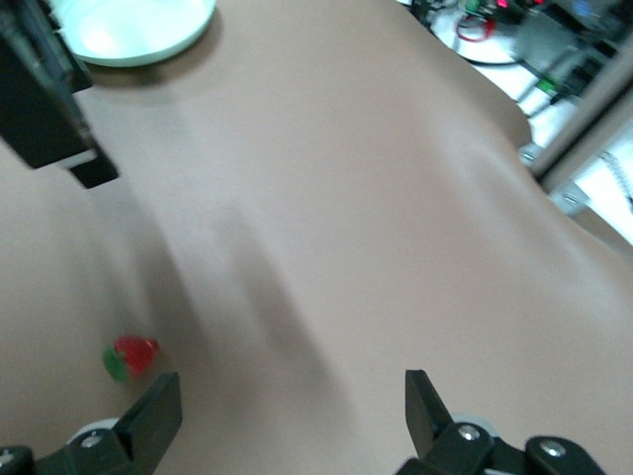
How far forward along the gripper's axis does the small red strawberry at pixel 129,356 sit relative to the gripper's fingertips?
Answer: Around 11.7 centimeters to go.
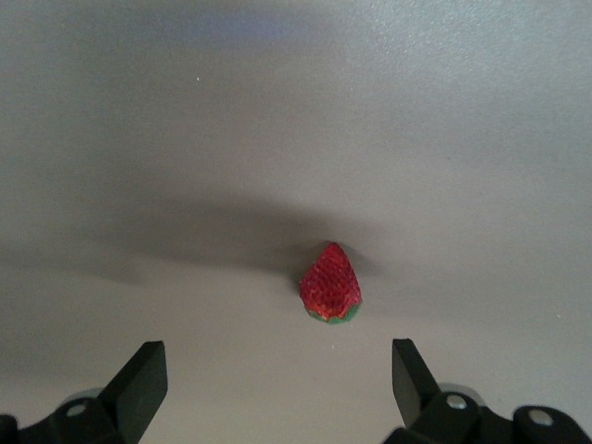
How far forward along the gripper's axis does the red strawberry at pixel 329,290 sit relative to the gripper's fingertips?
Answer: Around 2.5 centimeters to go.
